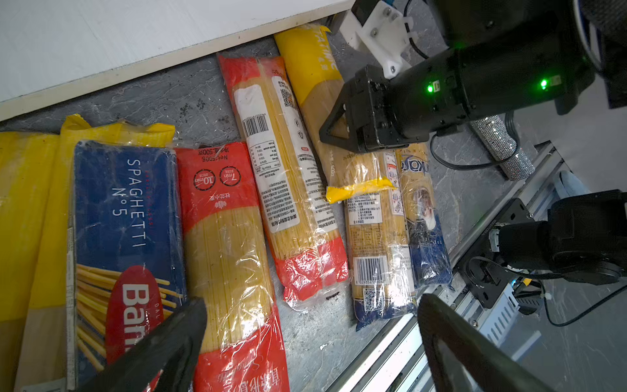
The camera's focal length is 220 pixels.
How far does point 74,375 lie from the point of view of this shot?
14.1 cm

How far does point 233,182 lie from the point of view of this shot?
22.5 cm

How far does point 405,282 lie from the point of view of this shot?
25.6 cm

